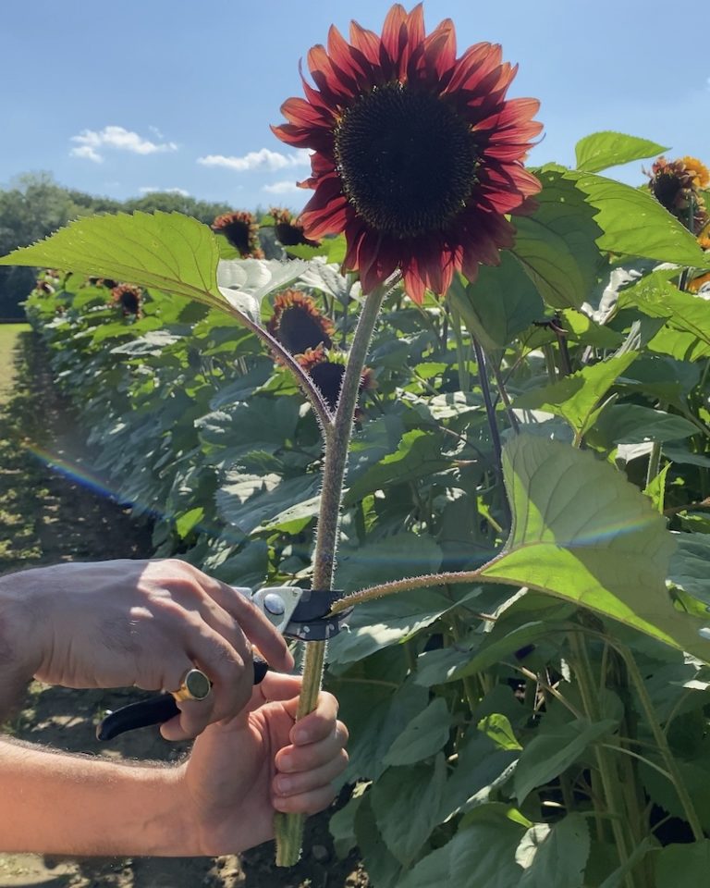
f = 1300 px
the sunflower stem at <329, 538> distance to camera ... 85.3 centimeters
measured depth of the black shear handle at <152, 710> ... 94.4 centimeters
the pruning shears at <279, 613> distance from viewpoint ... 94.0 centimeters
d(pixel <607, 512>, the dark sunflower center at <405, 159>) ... 33.9 centimeters
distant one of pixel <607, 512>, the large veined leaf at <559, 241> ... the large veined leaf at <559, 241>
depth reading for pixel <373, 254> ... 92.5 centimeters
